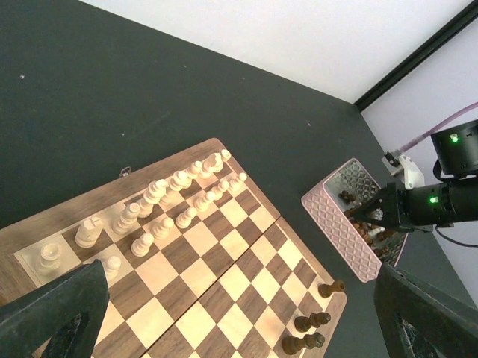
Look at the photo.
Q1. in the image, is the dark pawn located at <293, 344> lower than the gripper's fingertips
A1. Yes.

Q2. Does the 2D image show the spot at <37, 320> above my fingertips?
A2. No.

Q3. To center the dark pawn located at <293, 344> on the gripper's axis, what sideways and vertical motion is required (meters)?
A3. To line the gripper up with the dark pawn located at <293, 344> in its own frame, it should move 0.051 m to the right and 0.204 m down.

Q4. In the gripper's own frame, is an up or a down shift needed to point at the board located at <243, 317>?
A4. In the gripper's own frame, pointing straight at the board located at <243, 317> requires the gripper to move down.

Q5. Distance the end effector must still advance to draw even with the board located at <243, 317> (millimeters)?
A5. That'd be 133 mm.

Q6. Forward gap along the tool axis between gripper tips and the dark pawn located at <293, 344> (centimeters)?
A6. Roughly 12.1 cm.

